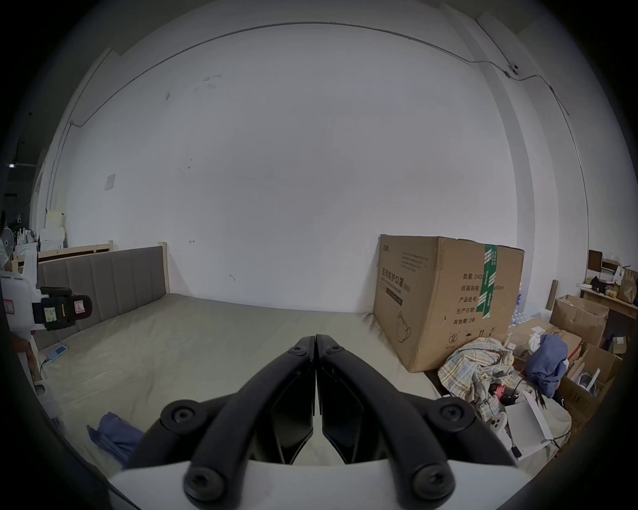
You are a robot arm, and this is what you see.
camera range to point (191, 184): 42 inches.
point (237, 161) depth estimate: 42 inches.
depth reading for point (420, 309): 23 inches.
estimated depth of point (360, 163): 42 inches.
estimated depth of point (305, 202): 43 inches.
